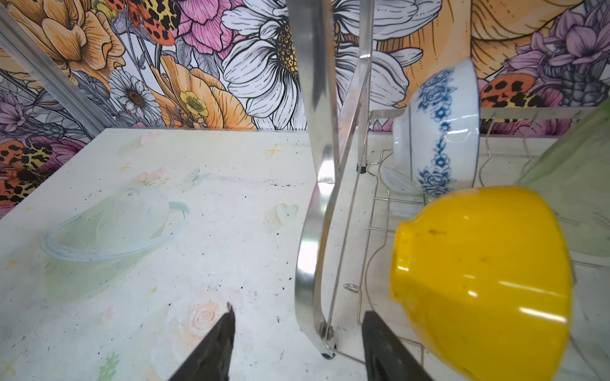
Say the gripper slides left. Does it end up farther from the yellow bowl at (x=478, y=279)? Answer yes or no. yes
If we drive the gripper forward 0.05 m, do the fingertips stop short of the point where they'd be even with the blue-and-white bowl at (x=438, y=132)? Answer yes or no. yes
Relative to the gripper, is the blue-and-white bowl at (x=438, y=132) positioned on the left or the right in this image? right
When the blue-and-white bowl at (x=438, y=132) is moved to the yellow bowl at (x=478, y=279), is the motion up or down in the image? down
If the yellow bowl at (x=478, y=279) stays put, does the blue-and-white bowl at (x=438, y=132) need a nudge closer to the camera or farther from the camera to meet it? closer
